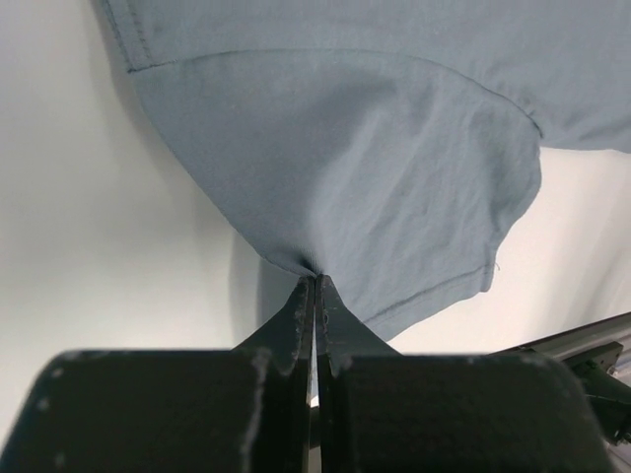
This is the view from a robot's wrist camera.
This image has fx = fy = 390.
Operator: Tell me how far into the scene pixel (x=416, y=308) sits, measured from the camera.
Robot: 22.9 centimeters
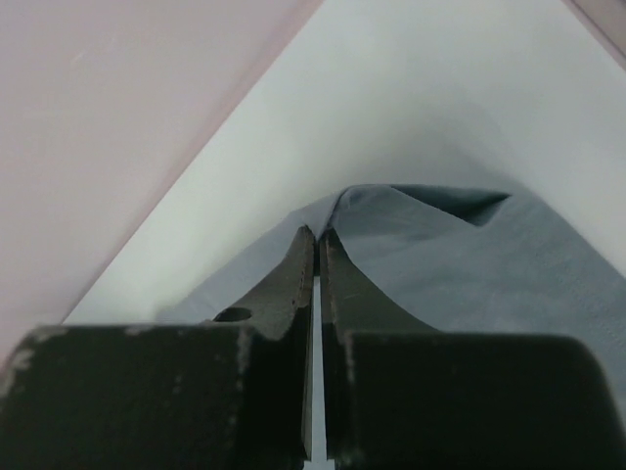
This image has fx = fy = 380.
Operator: Tell me how far into the scene pixel (x=419, y=158) sits, measured from the camera.
Robot: 24.1 centimeters
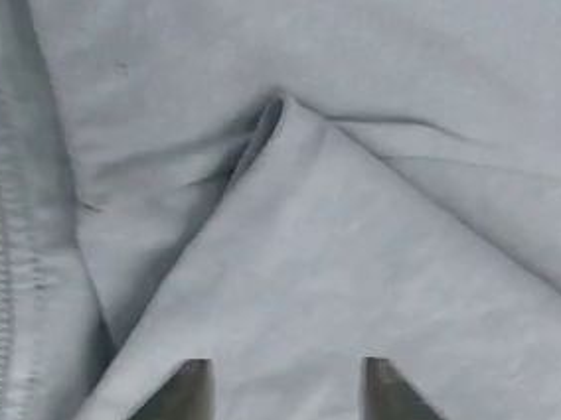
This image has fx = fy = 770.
Operator: Tell me how far into the scene pixel (x=281, y=215) sits, measured from the camera.
Robot: 20.8 centimeters
